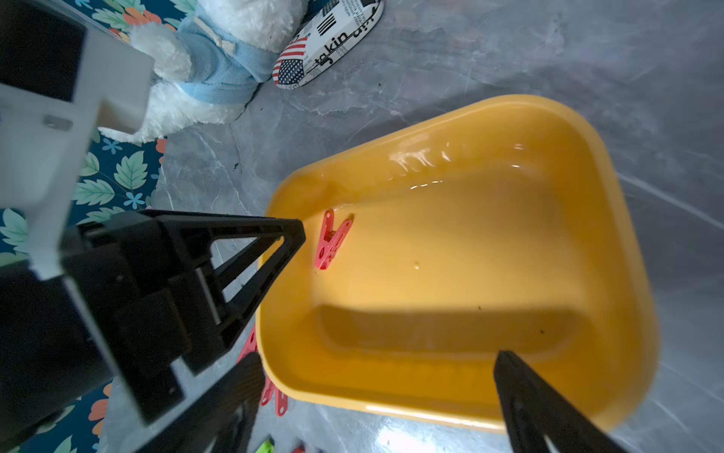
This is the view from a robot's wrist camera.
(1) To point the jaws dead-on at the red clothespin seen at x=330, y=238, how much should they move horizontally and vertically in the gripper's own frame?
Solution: Shift 4.2 centimetres left and 3.9 centimetres down.
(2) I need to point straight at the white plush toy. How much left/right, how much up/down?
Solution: Shift it 19.0 centimetres left and 11.5 centimetres up.
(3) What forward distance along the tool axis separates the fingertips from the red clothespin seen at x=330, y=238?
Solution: That'd be 15.7 centimetres.
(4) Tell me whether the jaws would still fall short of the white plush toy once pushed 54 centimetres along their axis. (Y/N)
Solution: N.
